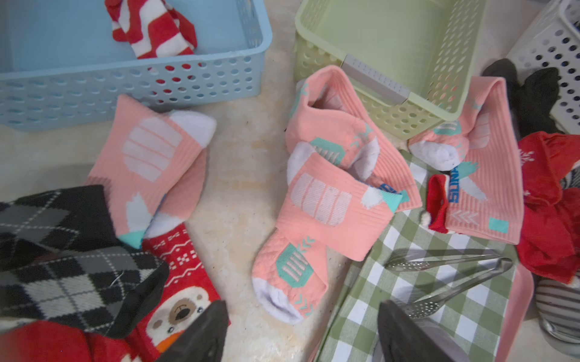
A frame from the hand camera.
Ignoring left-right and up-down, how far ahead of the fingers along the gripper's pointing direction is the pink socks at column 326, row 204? About 4.7in along the axis.
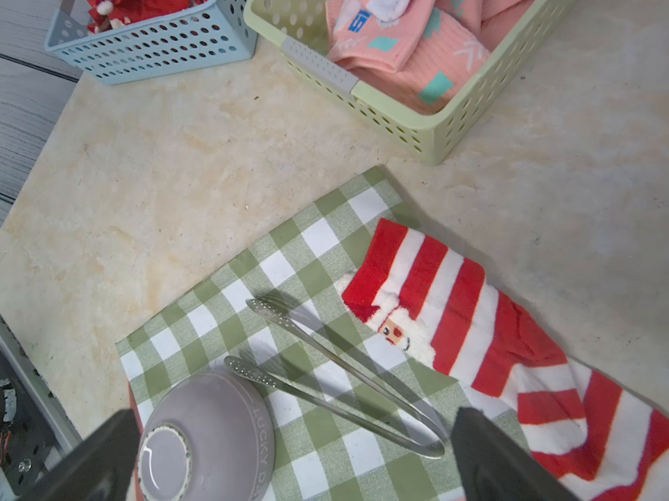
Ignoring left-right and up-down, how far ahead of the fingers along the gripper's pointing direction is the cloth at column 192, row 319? About 7.3in along the axis.
